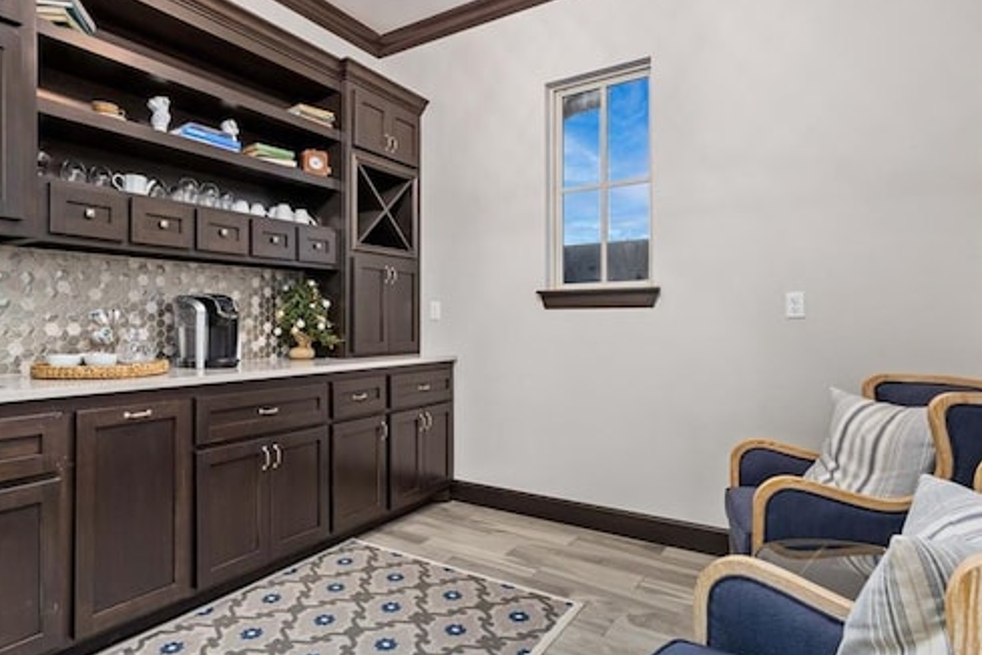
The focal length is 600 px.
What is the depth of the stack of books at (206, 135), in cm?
281.7
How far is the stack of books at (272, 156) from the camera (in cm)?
308.4
